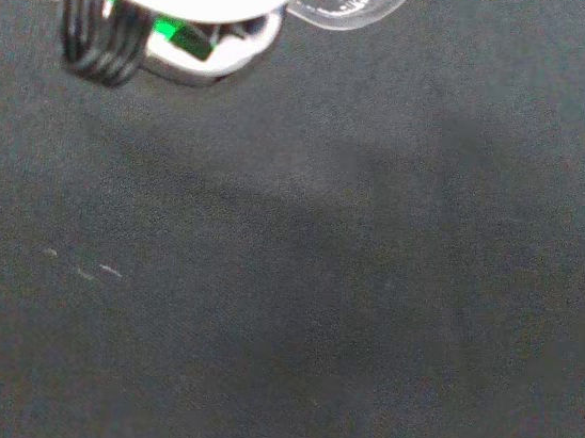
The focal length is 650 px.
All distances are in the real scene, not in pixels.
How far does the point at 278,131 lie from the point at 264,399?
0.254ft

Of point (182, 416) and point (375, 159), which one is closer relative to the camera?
point (182, 416)

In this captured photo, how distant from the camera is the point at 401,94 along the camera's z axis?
0.209 m

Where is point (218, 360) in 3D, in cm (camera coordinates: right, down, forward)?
(-1.9, 3.6, 16.6)

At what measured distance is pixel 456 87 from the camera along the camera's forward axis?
21.5cm

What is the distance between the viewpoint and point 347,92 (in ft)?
0.670

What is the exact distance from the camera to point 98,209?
17.3 cm

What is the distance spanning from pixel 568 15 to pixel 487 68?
4.6cm

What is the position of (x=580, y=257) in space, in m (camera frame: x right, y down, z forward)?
(0.090, 0.012, 0.203)

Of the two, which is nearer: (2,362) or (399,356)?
(2,362)

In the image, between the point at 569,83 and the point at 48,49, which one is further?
the point at 569,83

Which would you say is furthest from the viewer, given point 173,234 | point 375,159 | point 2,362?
point 375,159

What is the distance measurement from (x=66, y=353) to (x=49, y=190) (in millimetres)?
43

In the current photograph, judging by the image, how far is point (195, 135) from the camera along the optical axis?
187 mm

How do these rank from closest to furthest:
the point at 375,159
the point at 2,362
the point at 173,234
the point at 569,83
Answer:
1. the point at 2,362
2. the point at 173,234
3. the point at 375,159
4. the point at 569,83

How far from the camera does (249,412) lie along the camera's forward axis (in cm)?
16.3

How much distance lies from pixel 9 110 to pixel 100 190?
0.107 ft

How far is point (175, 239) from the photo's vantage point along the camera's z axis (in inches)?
6.87

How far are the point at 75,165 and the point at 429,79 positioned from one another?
11.4 cm

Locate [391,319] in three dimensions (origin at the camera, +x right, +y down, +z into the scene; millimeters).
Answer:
(27, 28, 181)

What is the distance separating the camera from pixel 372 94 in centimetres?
20.6

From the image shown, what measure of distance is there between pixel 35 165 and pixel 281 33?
8.4cm

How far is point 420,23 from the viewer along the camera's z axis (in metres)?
0.221
